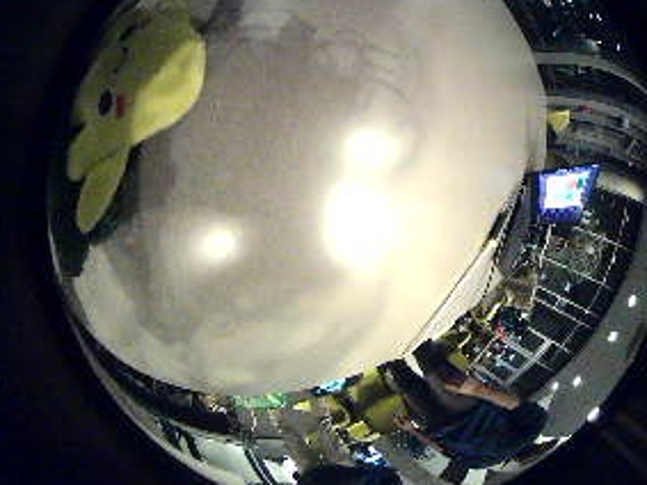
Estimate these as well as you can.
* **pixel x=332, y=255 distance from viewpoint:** 125 millimeters.
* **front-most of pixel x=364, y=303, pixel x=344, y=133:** Pixel x=344, y=133.
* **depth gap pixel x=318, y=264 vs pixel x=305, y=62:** 61 millimeters.
